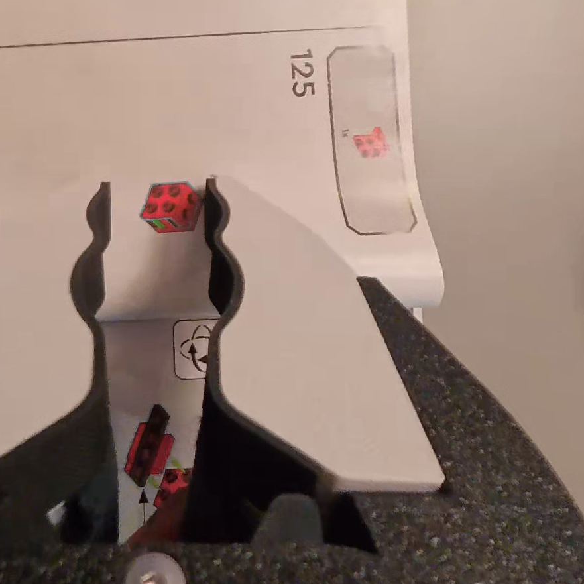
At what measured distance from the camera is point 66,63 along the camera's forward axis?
0.132m

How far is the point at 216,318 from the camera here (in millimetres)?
150

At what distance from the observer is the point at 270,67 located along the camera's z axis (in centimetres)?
14.7

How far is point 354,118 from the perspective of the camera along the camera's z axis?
0.155 metres

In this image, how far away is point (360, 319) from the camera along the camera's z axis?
9.3 cm

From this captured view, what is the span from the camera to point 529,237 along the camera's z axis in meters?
0.174

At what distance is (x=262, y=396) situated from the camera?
0.077 meters

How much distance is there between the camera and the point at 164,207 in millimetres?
142
